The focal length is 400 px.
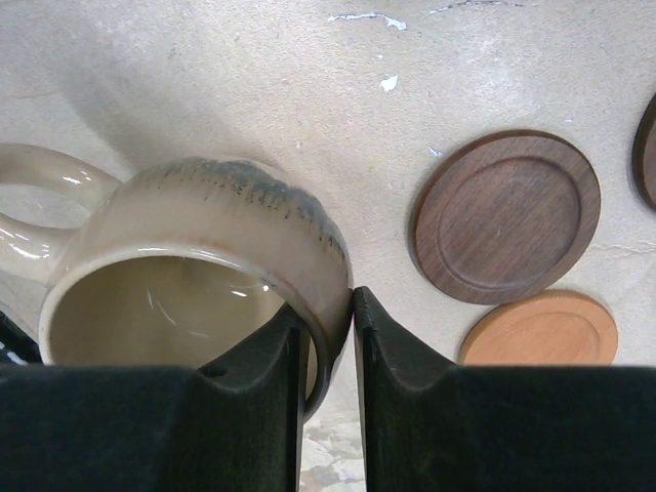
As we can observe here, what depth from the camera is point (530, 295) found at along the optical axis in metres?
0.209

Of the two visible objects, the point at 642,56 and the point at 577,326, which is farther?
the point at 577,326

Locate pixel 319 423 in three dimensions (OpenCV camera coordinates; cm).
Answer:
(-1.0, 11.2, 26.1)

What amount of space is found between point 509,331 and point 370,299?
0.426ft

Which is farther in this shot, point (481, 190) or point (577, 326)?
point (577, 326)

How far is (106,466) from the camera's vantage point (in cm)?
3.0

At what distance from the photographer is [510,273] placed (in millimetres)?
204

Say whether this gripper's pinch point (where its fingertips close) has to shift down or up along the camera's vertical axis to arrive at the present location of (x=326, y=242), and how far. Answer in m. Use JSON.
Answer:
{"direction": "up", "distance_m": 0.019}

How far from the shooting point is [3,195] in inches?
7.24

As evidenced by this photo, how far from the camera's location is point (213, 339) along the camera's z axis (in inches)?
6.55

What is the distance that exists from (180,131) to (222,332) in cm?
8.8

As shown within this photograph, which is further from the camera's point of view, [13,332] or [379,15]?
[13,332]

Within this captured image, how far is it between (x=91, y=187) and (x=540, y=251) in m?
0.195

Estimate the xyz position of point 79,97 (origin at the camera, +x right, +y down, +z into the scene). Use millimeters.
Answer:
(-106, -64, 165)

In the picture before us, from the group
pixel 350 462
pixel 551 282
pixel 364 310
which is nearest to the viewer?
pixel 364 310

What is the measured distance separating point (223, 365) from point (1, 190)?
175 mm

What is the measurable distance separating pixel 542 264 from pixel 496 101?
8.5 centimetres

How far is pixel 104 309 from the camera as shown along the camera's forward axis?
13.5 cm

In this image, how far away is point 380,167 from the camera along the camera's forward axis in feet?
0.600

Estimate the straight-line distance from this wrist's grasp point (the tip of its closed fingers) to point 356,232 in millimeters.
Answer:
55

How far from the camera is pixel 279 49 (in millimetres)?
160

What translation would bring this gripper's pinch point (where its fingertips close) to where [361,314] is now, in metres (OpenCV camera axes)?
(0.009, 0.002, -0.035)

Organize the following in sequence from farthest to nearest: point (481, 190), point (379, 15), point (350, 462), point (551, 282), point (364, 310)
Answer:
point (350, 462), point (551, 282), point (481, 190), point (379, 15), point (364, 310)

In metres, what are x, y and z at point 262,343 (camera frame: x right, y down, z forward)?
(-0.016, 0.021, 0.092)

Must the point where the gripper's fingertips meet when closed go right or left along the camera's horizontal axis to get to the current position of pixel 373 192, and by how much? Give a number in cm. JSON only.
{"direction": "right", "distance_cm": 1.9}

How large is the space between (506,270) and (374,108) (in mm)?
104

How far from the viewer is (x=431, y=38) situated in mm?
159
